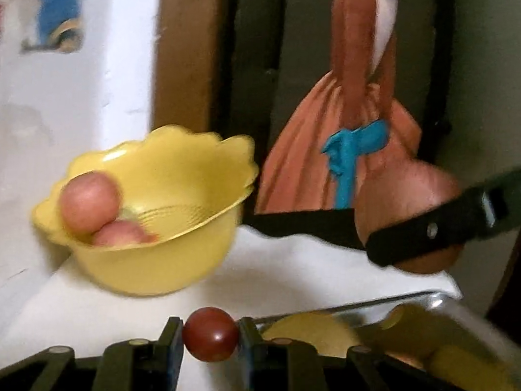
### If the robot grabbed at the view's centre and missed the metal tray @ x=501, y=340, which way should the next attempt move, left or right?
right

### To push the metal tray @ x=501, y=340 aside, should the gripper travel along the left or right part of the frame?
right

